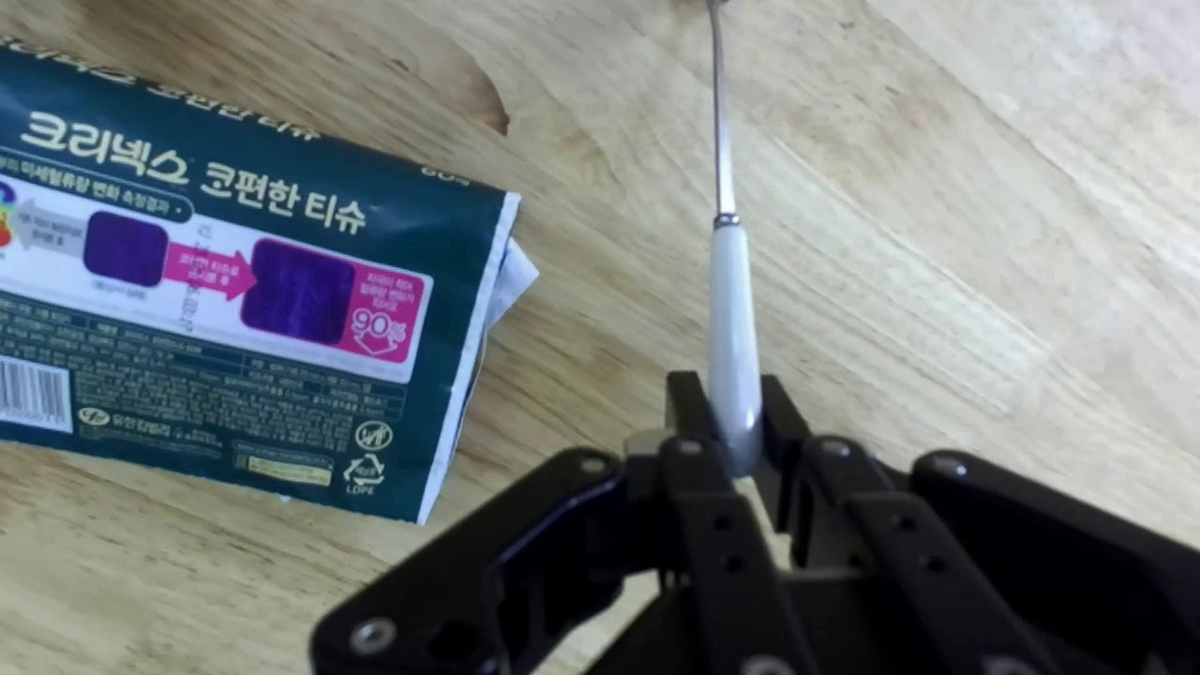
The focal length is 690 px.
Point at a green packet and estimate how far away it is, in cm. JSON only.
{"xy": [251, 265], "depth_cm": 19.1}
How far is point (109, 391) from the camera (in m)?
0.20
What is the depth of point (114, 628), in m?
0.25
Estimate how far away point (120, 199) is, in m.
0.18
